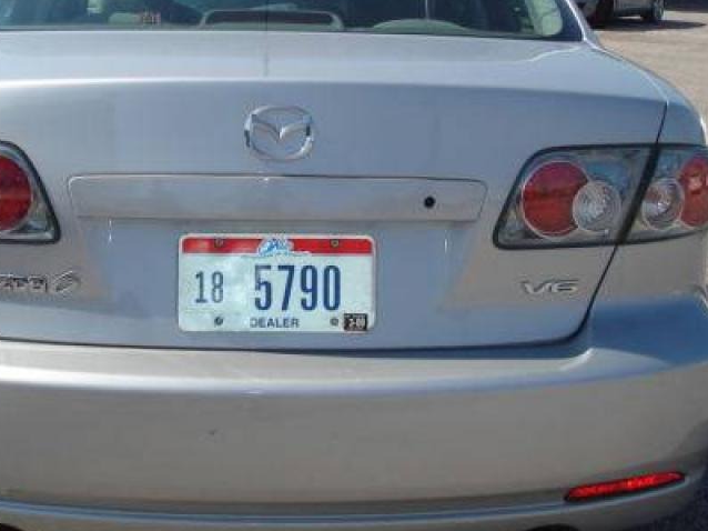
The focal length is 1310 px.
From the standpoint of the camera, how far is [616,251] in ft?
8.29

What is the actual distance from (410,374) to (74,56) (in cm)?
93

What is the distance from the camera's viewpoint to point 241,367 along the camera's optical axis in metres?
2.34

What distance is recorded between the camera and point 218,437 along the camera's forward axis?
2.31m

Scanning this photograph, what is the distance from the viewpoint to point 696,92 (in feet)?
47.9

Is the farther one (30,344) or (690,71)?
(690,71)

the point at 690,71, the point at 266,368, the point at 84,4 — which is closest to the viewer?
the point at 266,368

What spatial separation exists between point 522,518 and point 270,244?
0.69m

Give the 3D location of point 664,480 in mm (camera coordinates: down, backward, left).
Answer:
(417, -2592, -602)

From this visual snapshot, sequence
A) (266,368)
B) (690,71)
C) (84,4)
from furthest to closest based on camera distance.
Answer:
(690,71), (84,4), (266,368)

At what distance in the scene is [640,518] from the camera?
2.60 meters

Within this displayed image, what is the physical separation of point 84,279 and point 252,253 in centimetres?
31

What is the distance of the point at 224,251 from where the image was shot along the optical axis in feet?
7.76

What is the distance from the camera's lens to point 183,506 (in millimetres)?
2365

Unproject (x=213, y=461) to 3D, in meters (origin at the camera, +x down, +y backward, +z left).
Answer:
(0.35, -2.32, 0.25)

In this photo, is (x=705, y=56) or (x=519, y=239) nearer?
(x=519, y=239)

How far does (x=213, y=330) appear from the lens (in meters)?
2.36

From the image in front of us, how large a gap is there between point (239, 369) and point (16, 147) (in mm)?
574

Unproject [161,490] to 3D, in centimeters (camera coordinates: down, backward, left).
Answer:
(40, -234, 35)

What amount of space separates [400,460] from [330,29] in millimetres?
1153

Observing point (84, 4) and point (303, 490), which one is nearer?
point (303, 490)

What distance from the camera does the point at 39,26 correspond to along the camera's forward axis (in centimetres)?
309

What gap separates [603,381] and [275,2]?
1419mm
